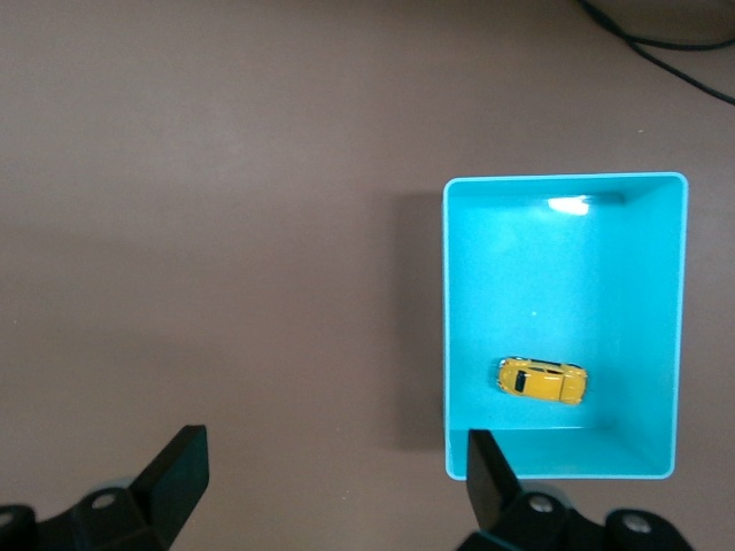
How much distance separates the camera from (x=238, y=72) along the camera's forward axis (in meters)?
0.54

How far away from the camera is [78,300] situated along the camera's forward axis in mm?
575

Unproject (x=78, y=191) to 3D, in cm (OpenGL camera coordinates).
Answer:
(-37.1, 11.0, -56.0)

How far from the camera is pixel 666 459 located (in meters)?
0.43

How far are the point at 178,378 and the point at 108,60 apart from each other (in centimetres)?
40.8

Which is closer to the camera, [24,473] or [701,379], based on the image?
[701,379]

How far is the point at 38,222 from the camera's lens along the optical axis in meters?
0.57

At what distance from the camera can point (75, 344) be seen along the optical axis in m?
0.58

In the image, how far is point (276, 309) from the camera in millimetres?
563

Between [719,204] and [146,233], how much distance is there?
701 mm

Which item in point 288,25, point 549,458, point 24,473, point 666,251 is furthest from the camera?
point 24,473

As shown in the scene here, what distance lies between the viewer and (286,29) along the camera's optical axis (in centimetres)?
52.7

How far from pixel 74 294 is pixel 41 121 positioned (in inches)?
8.72

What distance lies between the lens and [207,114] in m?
0.54

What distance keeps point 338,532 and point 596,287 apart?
46.1cm

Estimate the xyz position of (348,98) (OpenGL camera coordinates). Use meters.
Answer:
(-0.026, 0.215, -0.532)

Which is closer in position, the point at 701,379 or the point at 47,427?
the point at 701,379
